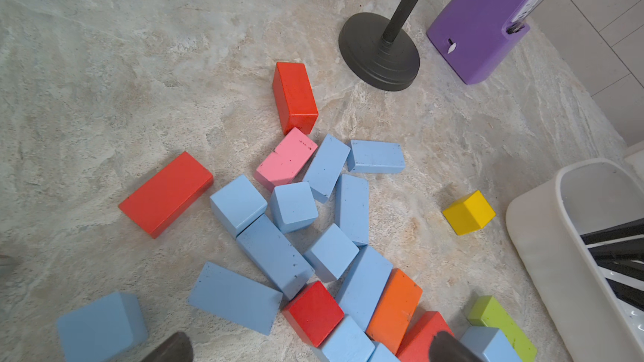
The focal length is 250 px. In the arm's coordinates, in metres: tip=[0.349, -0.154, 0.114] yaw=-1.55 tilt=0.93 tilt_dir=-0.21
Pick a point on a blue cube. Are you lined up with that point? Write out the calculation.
Blue cube: at (238, 204)
Where the gripper would land if lowered straight down: (272, 330)
Error right in the picture ≈ -0.033 m
Error up in the picture ≈ 0.076 m
Picture right, in the arm's axes = (cos(yaw), sin(yaw)) = (cos(-1.55), sin(-1.55)) = (0.021, -1.000)
Picture up, in the arm's axes = (-sin(yaw), cos(yaw)) = (1.000, 0.021)
Move = error right * picture right + error up * picture up = -0.033 * (0.021, -1.000) + 0.076 * (1.000, 0.021) = (0.075, 0.035) m
Goal = tip + move = (0.349, -0.154) + (0.075, 0.035) = (0.424, -0.119) m
Distance to move = sqrt(0.075^2 + 0.035^2) = 0.083 m
Lined up (within 0.02 m)? 0.083 >= 0.02, so no
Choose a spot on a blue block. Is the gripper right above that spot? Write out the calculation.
Blue block: at (101, 329)
Where the gripper would land if lowered straight down: (272, 330)
Error right in the picture ≈ -0.095 m
Error up in the picture ≈ 0.002 m
Picture right, in the arm's axes = (cos(yaw), sin(yaw)) = (cos(-1.55), sin(-1.55)) = (0.021, -1.000)
Picture up, in the arm's axes = (-sin(yaw), cos(yaw)) = (1.000, 0.021)
Move = error right * picture right + error up * picture up = -0.095 * (0.021, -1.000) + 0.002 * (1.000, 0.021) = (0.000, 0.095) m
Goal = tip + move = (0.349, -0.154) + (0.000, 0.095) = (0.349, -0.059) m
Distance to move = sqrt(0.000^2 + 0.095^2) = 0.095 m
Lined up (within 0.02 m)? 0.095 >= 0.02, so no
